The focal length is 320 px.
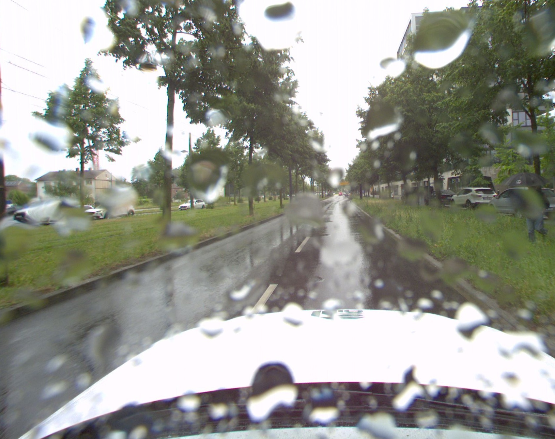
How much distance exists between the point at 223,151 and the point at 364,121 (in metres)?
26.1

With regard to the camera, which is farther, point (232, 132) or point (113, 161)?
point (113, 161)

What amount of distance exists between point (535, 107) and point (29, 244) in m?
17.8

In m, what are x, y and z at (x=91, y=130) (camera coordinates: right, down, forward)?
(-12.61, -6.26, 24.33)

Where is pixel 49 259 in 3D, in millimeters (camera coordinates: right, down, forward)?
(-5266, 879, 8772)

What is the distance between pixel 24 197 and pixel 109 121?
166 ft

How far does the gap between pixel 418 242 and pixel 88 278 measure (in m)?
7.11

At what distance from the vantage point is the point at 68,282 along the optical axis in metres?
5.99

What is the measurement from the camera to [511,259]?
15.1 ft

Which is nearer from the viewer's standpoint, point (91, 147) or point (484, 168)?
point (91, 147)

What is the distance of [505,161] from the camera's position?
33.3m

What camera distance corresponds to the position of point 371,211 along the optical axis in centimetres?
2238

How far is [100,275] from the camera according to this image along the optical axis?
6.44m

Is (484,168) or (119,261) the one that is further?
(484,168)

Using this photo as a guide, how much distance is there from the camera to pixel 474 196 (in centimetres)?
1796

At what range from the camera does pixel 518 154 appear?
3222 centimetres

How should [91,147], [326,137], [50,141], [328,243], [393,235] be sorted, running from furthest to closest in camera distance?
[326,137], [91,147], [50,141], [393,235], [328,243]

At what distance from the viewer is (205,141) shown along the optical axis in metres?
42.7

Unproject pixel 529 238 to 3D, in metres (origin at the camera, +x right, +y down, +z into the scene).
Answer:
(6.15, 0.49, 6.84)

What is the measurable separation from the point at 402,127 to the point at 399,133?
63 cm

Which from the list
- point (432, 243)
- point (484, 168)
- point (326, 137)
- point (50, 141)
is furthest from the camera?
point (484, 168)

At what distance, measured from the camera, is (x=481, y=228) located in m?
9.30

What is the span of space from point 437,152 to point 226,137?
503 inches
